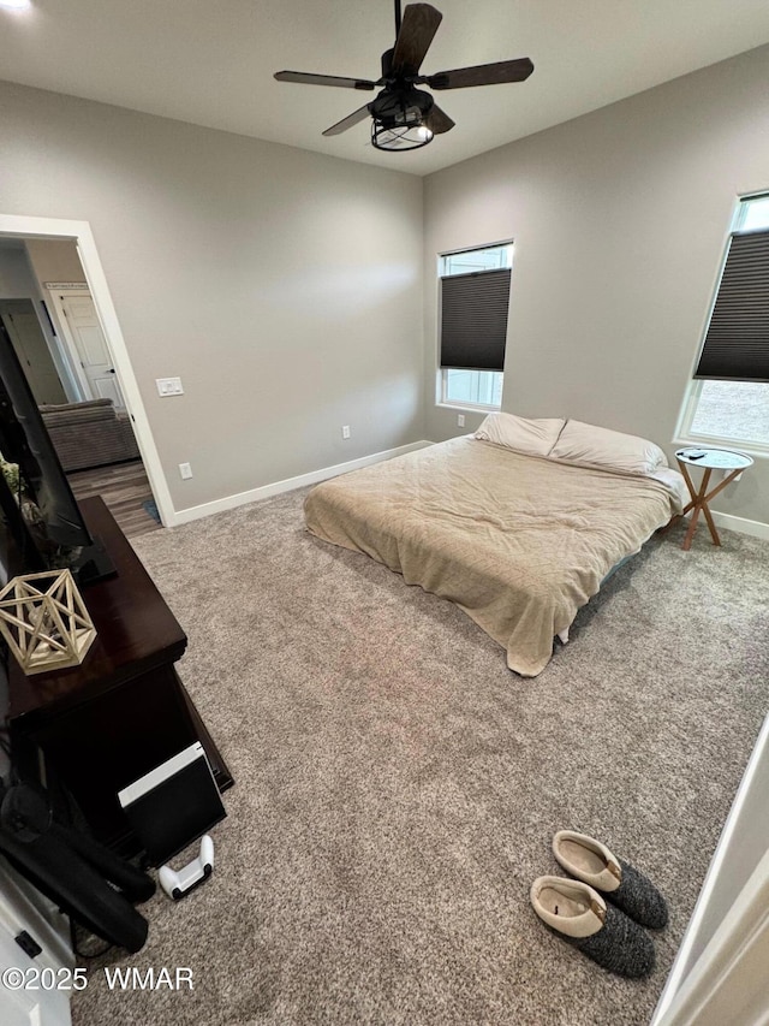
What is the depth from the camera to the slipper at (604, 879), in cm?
108.3
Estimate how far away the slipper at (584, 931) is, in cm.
100.0
